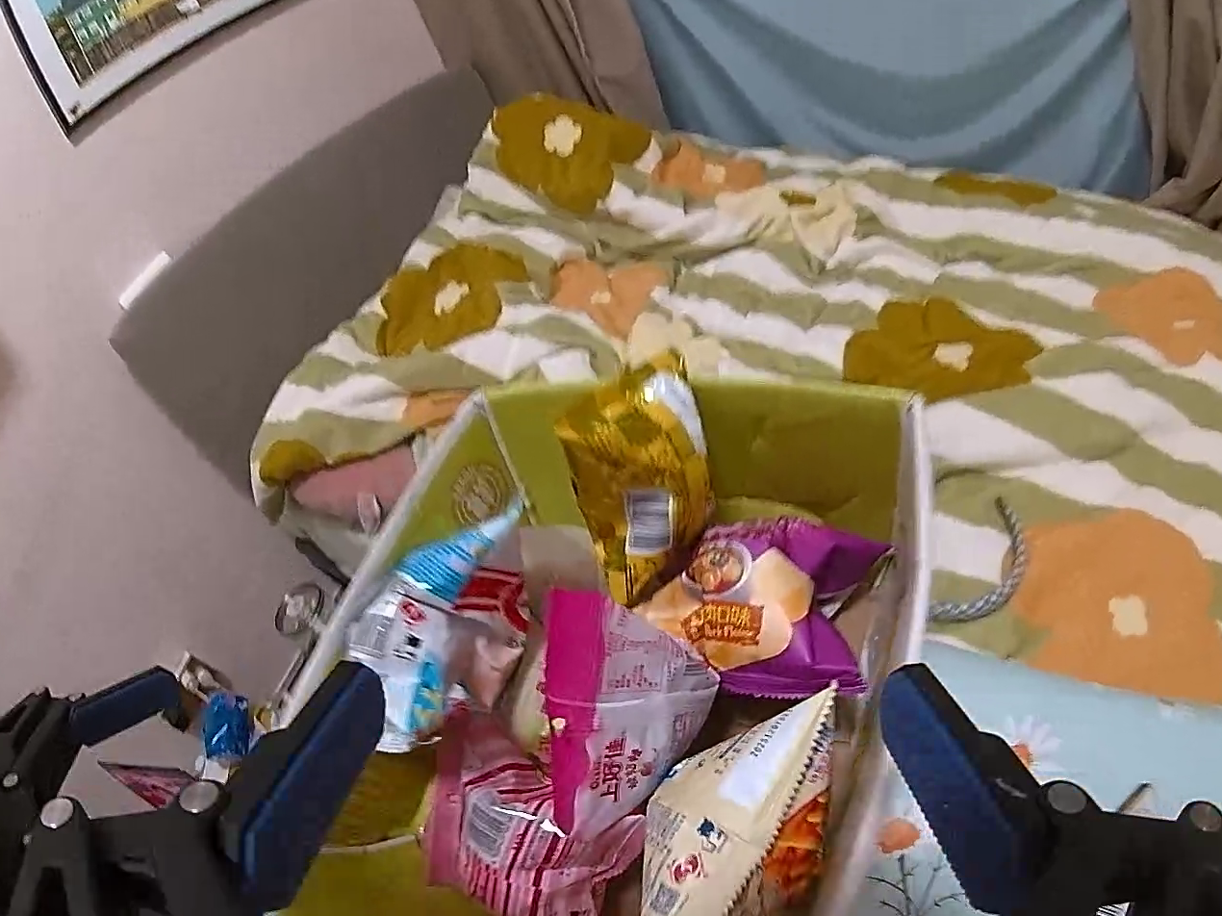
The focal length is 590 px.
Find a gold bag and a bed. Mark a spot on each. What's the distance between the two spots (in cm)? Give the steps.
Gold bag: pixel (637, 482), depth ≈ 26.4 cm
Bed: pixel (1059, 309), depth ≈ 62.5 cm
Difference across the image ≈ 64.7 cm
Depth difference = 62.5 − 26.4 = 36.1 cm
Straight-line distance = √(difference across the image² + depth difference²) = √(64.7² + 36.1²) = 74.1 cm
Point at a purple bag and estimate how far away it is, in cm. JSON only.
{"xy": [762, 607], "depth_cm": 24.6}
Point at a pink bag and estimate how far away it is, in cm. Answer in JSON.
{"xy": [618, 713], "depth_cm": 21.3}
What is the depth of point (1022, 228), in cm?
70.2
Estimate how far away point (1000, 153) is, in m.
0.986
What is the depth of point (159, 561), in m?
0.940
